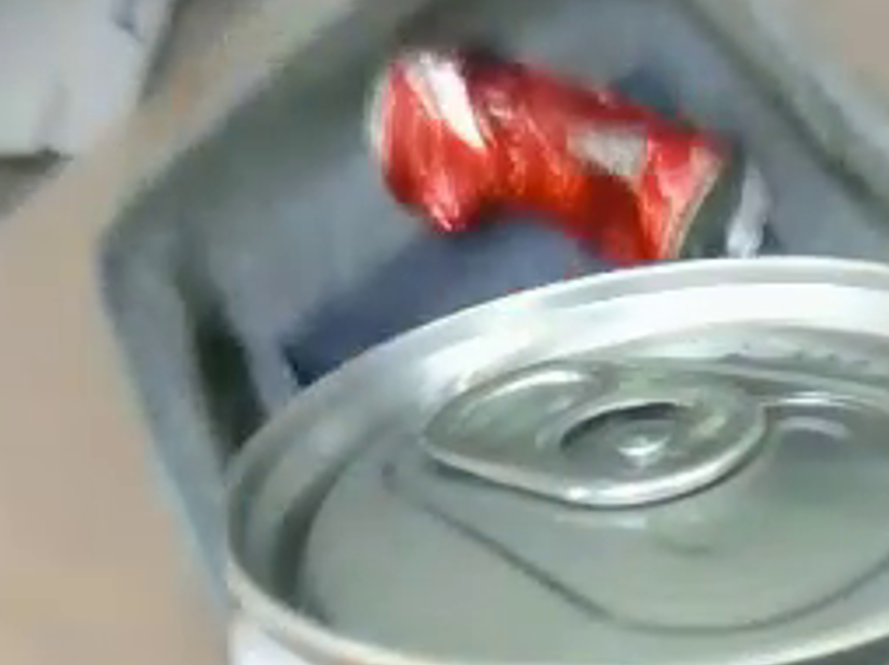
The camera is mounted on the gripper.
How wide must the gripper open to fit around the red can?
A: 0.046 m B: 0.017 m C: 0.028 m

A: 0.046 m

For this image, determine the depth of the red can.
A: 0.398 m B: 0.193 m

A: 0.398 m

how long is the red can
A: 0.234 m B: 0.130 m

B: 0.130 m

